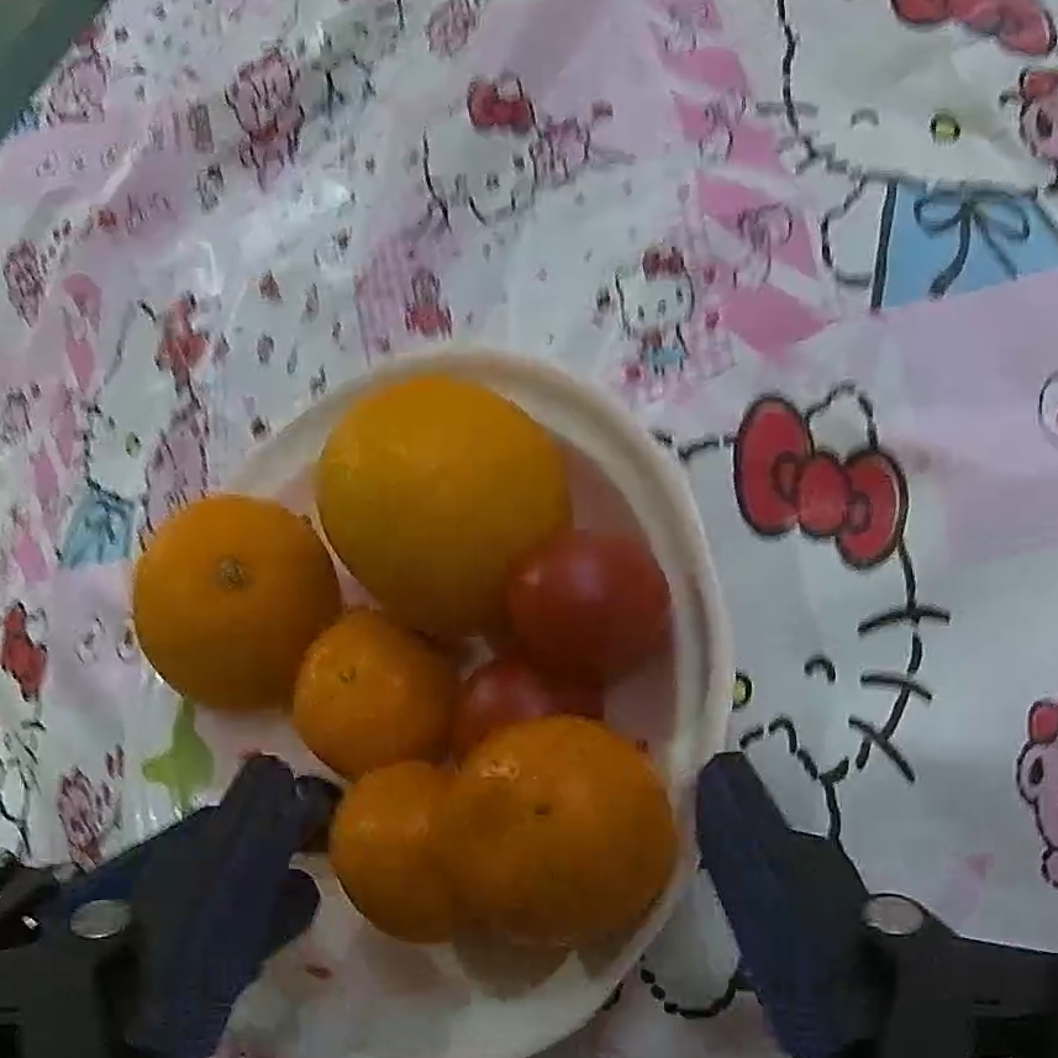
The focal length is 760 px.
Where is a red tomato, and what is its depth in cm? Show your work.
Position in the image: (590, 596)
Edges: (521, 650), (656, 564)
Span in the image = sqrt((656 - 521)^2 + (650 - 564)^2) = 160 px
Real span: about 3.3 cm
Distance from the camera = focal length * real span / span in the image = 760 * 3.3 / 160 = 15.7 cm
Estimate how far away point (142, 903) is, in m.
0.08
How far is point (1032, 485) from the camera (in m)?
0.12
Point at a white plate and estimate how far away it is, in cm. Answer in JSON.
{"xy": [357, 1009], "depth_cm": 16.9}
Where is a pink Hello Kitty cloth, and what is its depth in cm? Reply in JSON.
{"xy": [1003, 146], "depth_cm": 13.1}
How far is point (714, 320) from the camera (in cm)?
17.4
